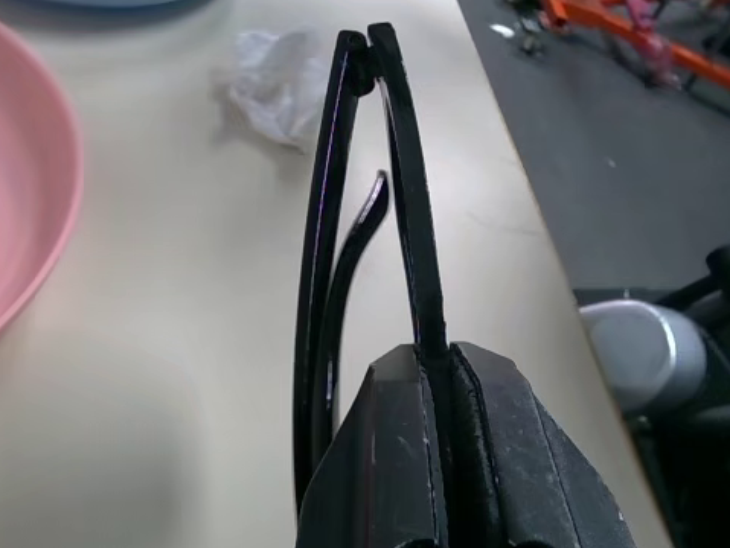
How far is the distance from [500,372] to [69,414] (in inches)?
5.80

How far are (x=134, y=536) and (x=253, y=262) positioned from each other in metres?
0.103

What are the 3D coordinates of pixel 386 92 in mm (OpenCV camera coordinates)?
(4, -33, 112)

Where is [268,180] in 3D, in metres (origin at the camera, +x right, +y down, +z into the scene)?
(-0.040, -0.039, 0.254)

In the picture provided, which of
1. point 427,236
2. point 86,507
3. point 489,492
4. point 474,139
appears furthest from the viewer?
point 474,139

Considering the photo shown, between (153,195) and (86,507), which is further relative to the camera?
(153,195)

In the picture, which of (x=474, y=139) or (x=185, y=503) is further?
(x=474, y=139)

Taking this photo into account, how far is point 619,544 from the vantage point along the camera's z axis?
58 millimetres

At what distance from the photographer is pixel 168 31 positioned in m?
0.288

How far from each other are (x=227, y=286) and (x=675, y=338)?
0.322 m

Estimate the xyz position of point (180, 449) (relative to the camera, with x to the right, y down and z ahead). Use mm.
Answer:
(-56, 54, 181)

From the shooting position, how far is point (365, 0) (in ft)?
1.175

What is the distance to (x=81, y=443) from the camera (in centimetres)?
17.4

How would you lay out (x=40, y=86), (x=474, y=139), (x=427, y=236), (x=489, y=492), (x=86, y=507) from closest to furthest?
(x=489, y=492) → (x=427, y=236) → (x=86, y=507) → (x=40, y=86) → (x=474, y=139)

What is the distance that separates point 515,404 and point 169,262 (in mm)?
170

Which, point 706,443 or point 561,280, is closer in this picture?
point 561,280

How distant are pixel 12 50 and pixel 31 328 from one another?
106 mm

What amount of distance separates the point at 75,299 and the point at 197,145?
87 mm

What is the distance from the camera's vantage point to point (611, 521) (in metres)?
0.060

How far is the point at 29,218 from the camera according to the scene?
0.668 ft

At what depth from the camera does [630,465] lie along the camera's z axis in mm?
228

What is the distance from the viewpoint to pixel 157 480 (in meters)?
0.174

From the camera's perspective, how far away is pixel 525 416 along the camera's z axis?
0.071 m
